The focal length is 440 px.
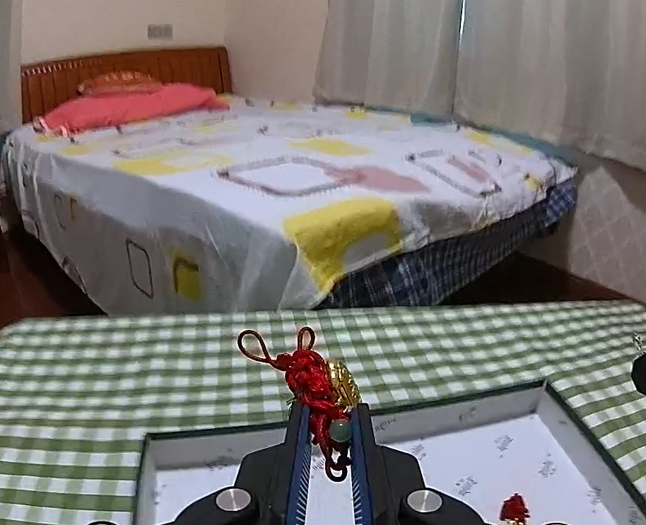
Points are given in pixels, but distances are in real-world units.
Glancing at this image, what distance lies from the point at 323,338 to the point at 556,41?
152.4 centimetres

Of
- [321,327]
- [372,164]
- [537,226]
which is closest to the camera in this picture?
[321,327]

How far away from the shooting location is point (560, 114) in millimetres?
1398

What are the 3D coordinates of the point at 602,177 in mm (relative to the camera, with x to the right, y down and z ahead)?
(1089, -366, 1440)

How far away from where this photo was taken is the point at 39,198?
131.5 cm

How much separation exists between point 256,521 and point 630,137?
5.700ft

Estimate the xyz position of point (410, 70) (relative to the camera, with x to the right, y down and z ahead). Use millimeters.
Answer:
(384, -866, 1790)

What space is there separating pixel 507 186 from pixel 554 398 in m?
0.92

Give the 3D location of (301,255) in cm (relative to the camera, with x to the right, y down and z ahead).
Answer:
(-2.6, -0.9, 52.6)

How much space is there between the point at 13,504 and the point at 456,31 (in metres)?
2.00

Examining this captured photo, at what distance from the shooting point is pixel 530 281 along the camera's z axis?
1.67 meters

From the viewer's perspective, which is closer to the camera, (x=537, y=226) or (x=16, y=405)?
(x=16, y=405)

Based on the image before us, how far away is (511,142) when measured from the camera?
155.5cm

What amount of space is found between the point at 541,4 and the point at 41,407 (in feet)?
6.08

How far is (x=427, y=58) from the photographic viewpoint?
169.9cm

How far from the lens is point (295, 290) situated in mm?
529

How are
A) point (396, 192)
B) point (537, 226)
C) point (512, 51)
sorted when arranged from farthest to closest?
point (512, 51) > point (537, 226) > point (396, 192)

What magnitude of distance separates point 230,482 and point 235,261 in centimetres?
36.1

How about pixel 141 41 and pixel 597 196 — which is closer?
pixel 597 196

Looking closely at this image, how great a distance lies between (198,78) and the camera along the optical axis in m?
2.56

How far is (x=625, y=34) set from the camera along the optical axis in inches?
44.81

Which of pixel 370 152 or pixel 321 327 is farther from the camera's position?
pixel 370 152

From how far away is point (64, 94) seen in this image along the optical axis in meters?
1.92
